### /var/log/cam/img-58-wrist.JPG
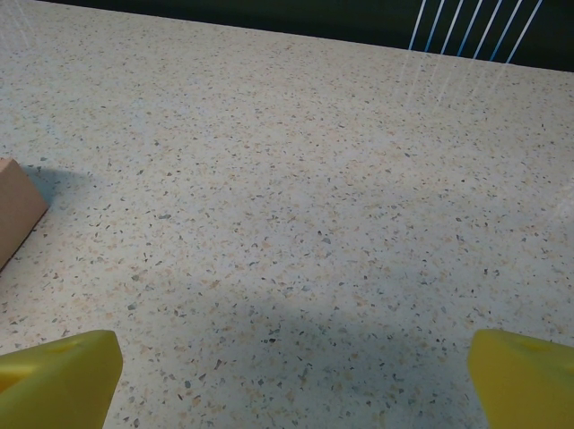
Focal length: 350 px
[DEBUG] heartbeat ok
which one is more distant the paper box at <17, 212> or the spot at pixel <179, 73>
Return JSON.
{"result": "spot at pixel <179, 73>"}
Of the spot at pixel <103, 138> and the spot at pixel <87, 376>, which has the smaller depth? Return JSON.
{"result": "spot at pixel <87, 376>"}
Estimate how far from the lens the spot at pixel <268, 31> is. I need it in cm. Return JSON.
{"result_cm": 39.9}
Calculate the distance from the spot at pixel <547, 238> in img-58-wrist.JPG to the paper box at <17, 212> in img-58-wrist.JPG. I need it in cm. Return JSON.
{"result_cm": 32.0}
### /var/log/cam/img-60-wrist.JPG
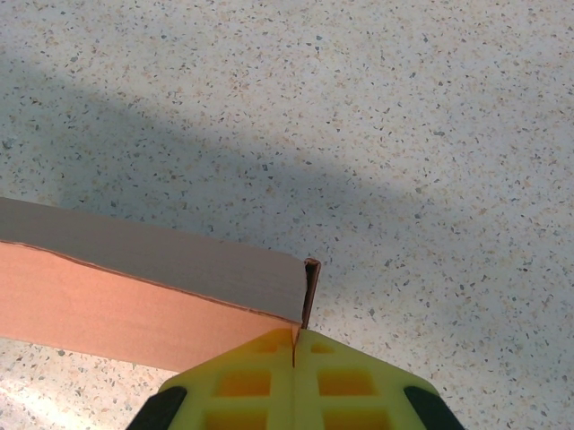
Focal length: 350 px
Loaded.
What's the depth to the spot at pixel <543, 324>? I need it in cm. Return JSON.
{"result_cm": 21.2}
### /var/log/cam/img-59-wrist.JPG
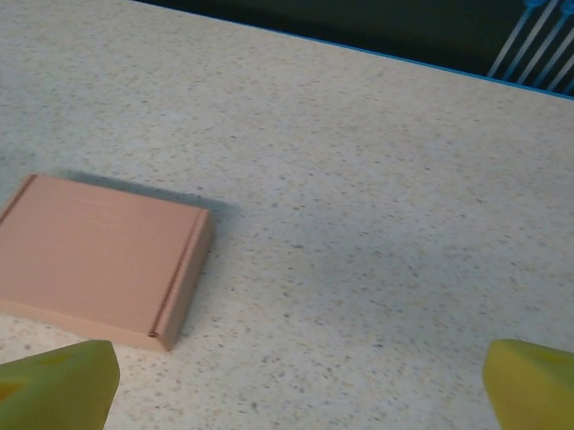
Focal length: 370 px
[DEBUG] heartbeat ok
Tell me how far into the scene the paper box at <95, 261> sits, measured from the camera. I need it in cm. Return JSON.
{"result_cm": 26.2}
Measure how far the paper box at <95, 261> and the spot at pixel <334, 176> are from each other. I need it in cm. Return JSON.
{"result_cm": 21.8}
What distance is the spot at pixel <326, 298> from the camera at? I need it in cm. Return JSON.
{"result_cm": 29.7}
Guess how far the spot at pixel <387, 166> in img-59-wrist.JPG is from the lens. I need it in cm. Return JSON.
{"result_cm": 36.9}
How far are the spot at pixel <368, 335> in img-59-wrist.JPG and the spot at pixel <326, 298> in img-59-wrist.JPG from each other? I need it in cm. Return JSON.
{"result_cm": 4.4}
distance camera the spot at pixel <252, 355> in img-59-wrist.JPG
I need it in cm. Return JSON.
{"result_cm": 27.3}
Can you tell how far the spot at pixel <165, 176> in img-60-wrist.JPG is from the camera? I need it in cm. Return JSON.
{"result_cm": 22.4}
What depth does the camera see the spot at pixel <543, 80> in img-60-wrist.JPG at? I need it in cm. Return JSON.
{"result_cm": 25.0}
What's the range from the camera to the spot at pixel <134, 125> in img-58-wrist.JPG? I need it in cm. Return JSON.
{"result_cm": 27.7}
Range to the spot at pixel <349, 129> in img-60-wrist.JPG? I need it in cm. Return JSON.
{"result_cm": 23.6}
